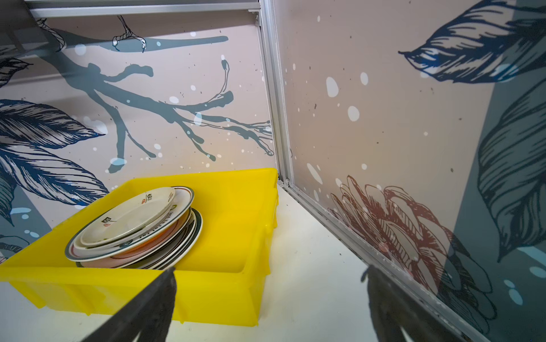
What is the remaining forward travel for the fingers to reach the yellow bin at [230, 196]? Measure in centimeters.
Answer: 29.3 centimeters.
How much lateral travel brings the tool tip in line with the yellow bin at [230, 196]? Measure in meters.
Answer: Left 0.094 meters.
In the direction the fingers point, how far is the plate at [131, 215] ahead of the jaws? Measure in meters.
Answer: 0.232 meters.
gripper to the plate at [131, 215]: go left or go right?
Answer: Left.
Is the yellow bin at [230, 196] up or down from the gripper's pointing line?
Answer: Down.
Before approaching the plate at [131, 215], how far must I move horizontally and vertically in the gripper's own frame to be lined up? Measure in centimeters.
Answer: Left 27.5 centimeters and down 15.5 centimeters.
